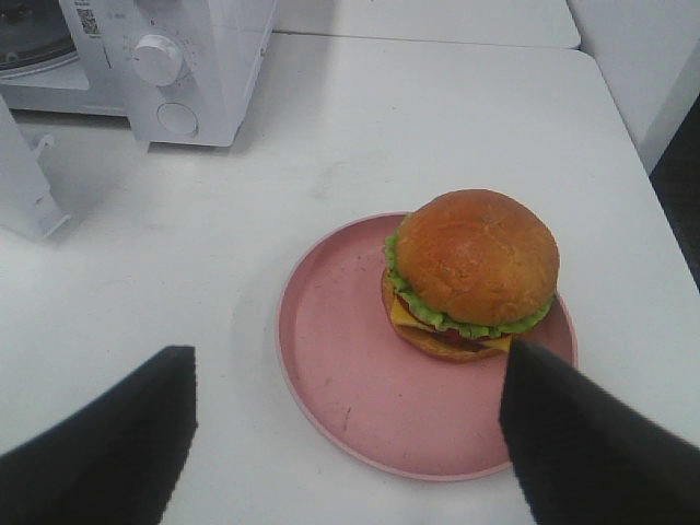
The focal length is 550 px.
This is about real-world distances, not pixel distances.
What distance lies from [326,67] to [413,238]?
372 millimetres

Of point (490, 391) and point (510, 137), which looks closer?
point (490, 391)

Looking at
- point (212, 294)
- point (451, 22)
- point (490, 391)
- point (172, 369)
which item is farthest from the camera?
point (451, 22)

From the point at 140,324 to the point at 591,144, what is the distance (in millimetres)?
469

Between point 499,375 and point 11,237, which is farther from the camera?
point 11,237

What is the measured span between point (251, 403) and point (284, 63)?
432 mm

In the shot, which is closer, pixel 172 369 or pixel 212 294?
pixel 172 369

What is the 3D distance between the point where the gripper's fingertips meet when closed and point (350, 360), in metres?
0.27

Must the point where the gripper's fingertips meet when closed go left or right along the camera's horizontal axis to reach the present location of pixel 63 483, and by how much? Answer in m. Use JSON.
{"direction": "left", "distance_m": 0.035}

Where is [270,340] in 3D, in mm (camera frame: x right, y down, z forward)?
(-58, 74, 403)

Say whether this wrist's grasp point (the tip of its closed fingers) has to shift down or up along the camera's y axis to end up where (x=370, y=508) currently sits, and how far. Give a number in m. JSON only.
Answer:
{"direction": "down", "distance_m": 0.129}

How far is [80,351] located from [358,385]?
0.20m

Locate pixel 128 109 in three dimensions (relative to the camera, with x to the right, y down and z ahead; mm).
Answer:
(-201, -118, 498)

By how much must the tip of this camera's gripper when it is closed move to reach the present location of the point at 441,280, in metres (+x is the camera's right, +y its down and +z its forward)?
(0.056, -0.006, 0.216)

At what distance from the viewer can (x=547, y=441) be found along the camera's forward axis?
99 mm

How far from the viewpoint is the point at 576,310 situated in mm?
431

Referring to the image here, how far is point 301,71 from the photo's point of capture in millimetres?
649

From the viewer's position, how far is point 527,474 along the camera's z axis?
0.355ft

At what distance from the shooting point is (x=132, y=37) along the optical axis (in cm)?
44.2

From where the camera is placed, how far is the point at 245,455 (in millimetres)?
348

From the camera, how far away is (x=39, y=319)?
1.342 feet

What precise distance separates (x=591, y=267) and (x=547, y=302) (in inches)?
5.35

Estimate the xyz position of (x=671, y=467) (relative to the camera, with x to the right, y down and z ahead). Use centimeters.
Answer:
(4.2, 2.9, 7.1)

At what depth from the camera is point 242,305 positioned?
0.42m

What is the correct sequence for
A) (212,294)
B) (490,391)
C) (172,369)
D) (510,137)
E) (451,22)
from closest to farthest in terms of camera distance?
(172,369) < (490,391) < (212,294) < (510,137) < (451,22)

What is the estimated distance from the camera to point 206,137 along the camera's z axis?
51.9 cm

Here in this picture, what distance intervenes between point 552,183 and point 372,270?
8.54 inches
